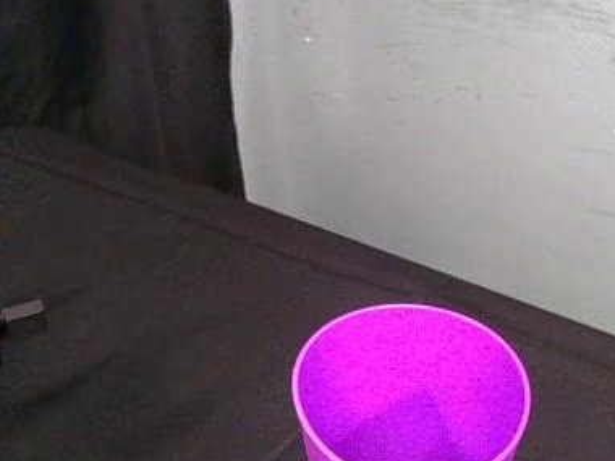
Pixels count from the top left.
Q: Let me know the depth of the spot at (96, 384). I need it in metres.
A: Approximately 0.41 metres.
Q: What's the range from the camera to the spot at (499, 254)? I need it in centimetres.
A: Approximately 77 centimetres.
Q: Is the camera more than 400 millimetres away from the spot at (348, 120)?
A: Yes.
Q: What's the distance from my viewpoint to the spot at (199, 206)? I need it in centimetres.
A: Approximately 61 centimetres.
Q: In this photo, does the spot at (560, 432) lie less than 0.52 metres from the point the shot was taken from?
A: Yes.
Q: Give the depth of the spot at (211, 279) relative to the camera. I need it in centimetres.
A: Approximately 50 centimetres.
